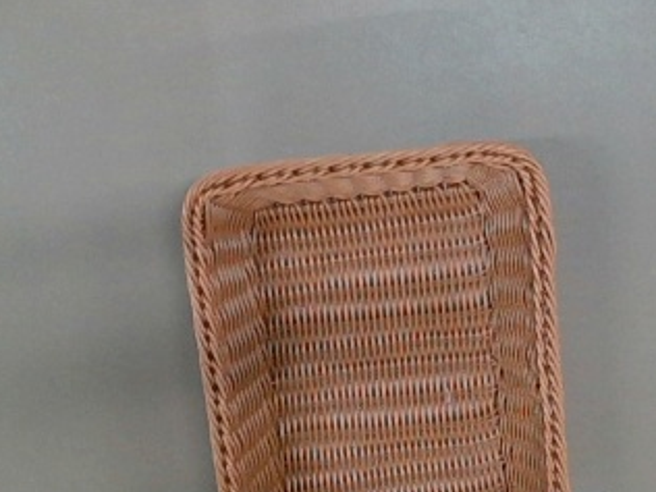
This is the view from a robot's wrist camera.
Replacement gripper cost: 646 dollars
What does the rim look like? The rim has a braided, rope-like pattern.
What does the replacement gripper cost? 646 dollars
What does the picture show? An empty brown woven basket with a braided rim sits on a plain grey surface, with its lower end cut off by the frame.
What's the camera's distance to pixel [100, 287] (centimetres)? 61.8 cm
How far apart are pixel [397, 121] and the basket at [366, 165] in real space, point to point (centimetres)? 6.6 cm
Need depth of the basket at [366, 165] from the camera. Measure in centimetres. 52.6 cm
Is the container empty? Yes, it looks empty.
